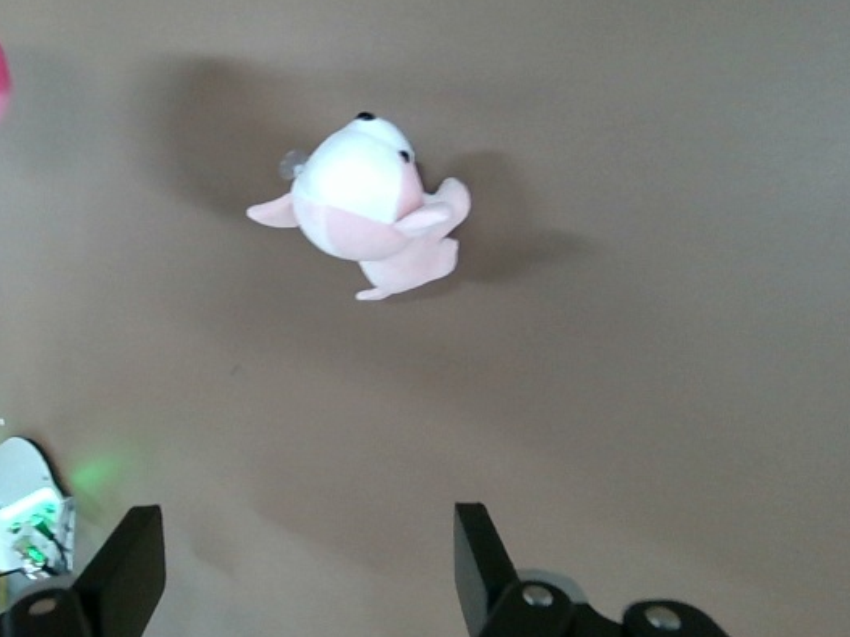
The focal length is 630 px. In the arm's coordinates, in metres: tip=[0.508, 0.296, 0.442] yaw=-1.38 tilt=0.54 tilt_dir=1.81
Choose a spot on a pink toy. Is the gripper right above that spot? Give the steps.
Pink toy: pixel (357, 199)
Where the gripper would land: (592, 299)
Gap right in the picture ≈ -0.142 m
Gap up in the picture ≈ 0.088 m
Picture right, in the arm's axes = (cos(yaw), sin(yaw)) = (cos(-1.38), sin(-1.38)) = (0.190, -0.982)
Picture up, in the arm's axes = (-sin(yaw), cos(yaw)) = (0.982, 0.190)
Move = gap right × picture right + gap up × picture up = -0.142 × (0.190, -0.982) + 0.088 × (0.982, 0.190) = (0.059, 0.156) m
Target = tip + move = (0.508, 0.296) + (0.059, 0.156) = (0.567, 0.452) m
Length of the move = √(0.059² + 0.156²) = 0.167 m
Lined up (within 0.02 m)? 0.167 ≥ 0.02, so no
